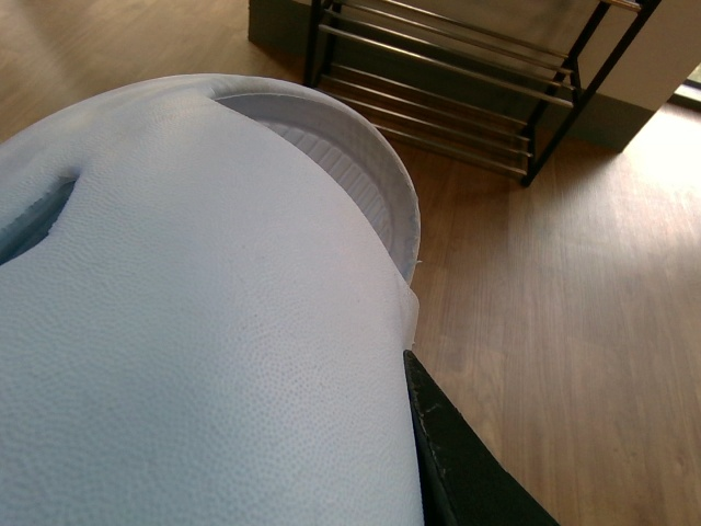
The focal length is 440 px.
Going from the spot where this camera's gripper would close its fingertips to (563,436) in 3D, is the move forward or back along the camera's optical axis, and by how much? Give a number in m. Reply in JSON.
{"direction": "forward", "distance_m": 0.458}

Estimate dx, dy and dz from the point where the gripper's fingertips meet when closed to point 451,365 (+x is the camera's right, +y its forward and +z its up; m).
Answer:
(0.130, 0.495, -0.111)

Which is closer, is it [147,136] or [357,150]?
[147,136]

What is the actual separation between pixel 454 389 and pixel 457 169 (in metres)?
0.439

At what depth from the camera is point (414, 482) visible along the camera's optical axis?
6.9cm

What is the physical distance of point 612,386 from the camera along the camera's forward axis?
618 mm

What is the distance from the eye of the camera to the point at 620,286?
74.3cm

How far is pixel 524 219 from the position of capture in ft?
2.598

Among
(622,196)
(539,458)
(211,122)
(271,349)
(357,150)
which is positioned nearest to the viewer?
(271,349)

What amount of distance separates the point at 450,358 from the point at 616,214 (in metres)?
0.511

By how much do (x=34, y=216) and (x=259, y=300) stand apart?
0.132ft

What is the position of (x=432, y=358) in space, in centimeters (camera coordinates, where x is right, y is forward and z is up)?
(11.1, 59.6, -12.4)

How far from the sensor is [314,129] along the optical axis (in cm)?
12.4

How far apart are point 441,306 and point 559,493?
0.276 meters

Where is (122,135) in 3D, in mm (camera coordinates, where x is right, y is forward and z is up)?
(-40, 77, 23)

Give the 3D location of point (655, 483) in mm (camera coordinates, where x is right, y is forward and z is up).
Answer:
(384, 543, -271)

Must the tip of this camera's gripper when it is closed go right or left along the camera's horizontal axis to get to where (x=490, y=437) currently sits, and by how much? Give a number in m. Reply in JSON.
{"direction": "right", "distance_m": 0.168}

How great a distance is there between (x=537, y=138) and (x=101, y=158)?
99.4 centimetres

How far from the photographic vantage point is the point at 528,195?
831 millimetres

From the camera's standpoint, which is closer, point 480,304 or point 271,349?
point 271,349

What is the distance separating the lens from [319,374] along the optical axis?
0.206ft

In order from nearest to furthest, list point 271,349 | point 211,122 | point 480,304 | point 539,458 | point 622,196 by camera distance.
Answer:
point 271,349 → point 211,122 → point 539,458 → point 480,304 → point 622,196

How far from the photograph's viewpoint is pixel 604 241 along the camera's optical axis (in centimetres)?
80.1

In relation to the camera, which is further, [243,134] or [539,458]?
[539,458]

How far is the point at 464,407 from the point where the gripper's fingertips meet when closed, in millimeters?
508

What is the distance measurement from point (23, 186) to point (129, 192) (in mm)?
17

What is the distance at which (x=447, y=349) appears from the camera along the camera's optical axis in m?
0.609
